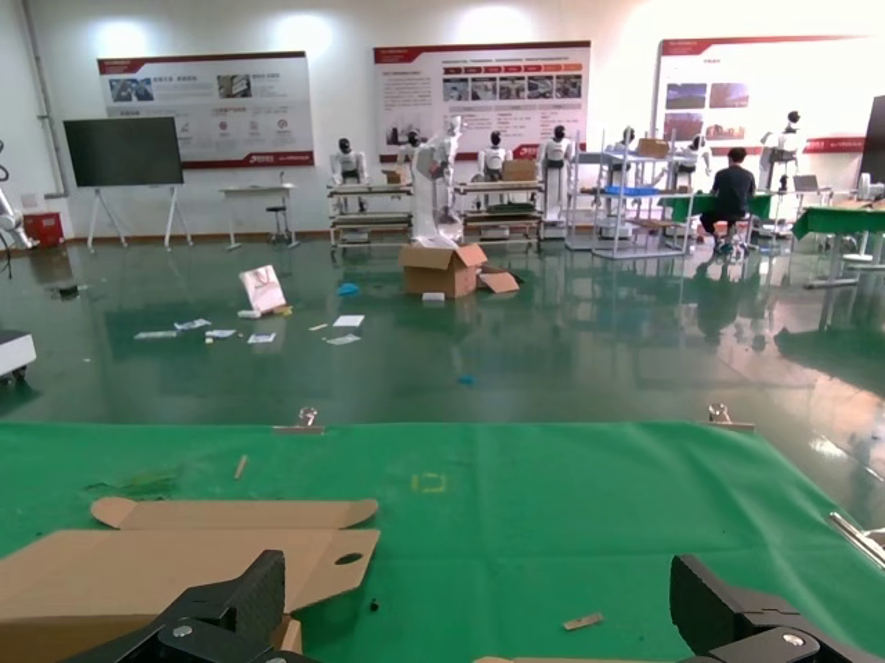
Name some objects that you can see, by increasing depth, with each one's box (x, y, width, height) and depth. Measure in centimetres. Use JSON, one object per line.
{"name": "open cardboard box", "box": [0, 499, 380, 164], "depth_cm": 41.4}
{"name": "metal binder clip", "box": [274, 406, 51, 29], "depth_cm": 79.9}
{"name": "white paper bag", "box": [239, 265, 47, 49], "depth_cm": 387.4}
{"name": "white paper sheet", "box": [333, 315, 32, 12], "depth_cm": 415.6}
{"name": "flattened cardboard box", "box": [398, 244, 89, 54], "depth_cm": 421.4}
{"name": "black display screen", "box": [64, 117, 119, 71], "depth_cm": 613.7}
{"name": "white humanoid robot", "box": [759, 110, 47, 81], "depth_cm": 618.3}
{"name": "red box", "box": [24, 213, 40, 34], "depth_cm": 629.4}
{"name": "white wall poster", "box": [98, 52, 216, 117], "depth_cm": 649.0}
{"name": "white humanoid robot", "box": [537, 126, 37, 96], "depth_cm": 652.3}
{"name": "white humanoid robot", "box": [474, 131, 39, 78], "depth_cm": 659.7}
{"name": "white humanoid robot", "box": [330, 138, 39, 75], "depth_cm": 670.3}
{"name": "black stool", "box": [266, 206, 24, 37], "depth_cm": 691.9}

